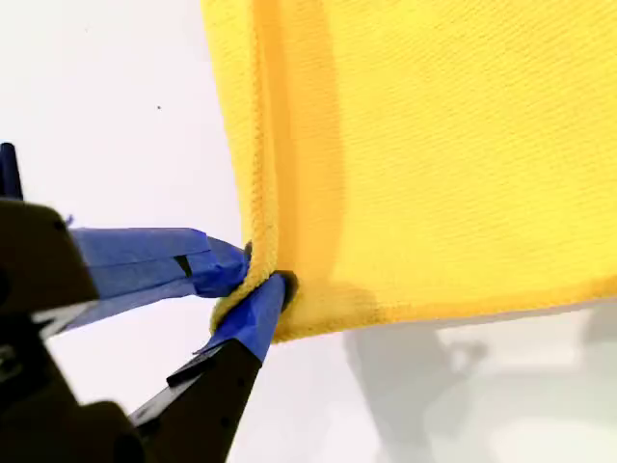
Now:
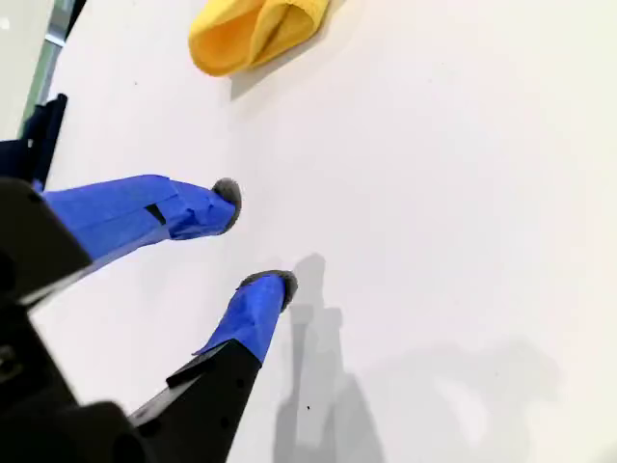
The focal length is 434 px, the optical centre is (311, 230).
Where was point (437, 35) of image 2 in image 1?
out of view
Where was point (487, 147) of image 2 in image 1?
out of view
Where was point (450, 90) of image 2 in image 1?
out of view
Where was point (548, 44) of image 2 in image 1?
out of view
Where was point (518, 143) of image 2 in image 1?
out of view
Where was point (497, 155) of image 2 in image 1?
out of view
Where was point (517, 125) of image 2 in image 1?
out of view
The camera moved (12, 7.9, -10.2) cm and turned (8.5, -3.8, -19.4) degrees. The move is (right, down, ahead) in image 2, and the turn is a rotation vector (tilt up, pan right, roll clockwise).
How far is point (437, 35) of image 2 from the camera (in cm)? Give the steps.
Same point in image 1: out of view, so can't triangulate
Depth ≈ 17.4 cm
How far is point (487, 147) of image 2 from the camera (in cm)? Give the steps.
Same point in image 1: out of view, so can't triangulate
Depth ≈ 14.8 cm
